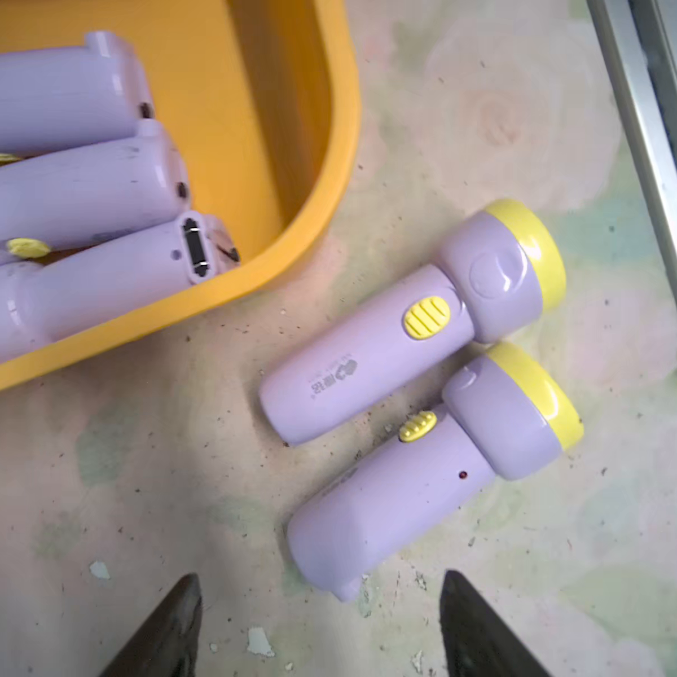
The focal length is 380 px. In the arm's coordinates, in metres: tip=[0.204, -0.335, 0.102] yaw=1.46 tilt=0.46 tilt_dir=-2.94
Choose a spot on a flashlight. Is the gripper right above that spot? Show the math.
Flashlight: at (503, 424)
Where the gripper would land: (343, 489)
Error right in the picture ≈ 0.059 m
Error up in the picture ≈ 0.028 m
Picture right, in the arm's axes = (cos(yaw), sin(yaw)) = (cos(1.46), sin(1.46)) = (0.111, 0.994)
Picture up, in the arm's axes = (-sin(yaw), cos(yaw)) = (-0.994, 0.111)
Move = error right · picture right + error up · picture up = 0.059 · (0.111, 0.994) + 0.028 · (-0.994, 0.111) = (-0.021, 0.062) m
New position = tip + move = (0.204, -0.335) + (-0.021, 0.062) = (0.183, -0.273) m
Length of the move = √((-0.021)² + 0.062²) = 0.065 m
Lined up (within 0.02 m)? 0.065 ≥ 0.02, so no
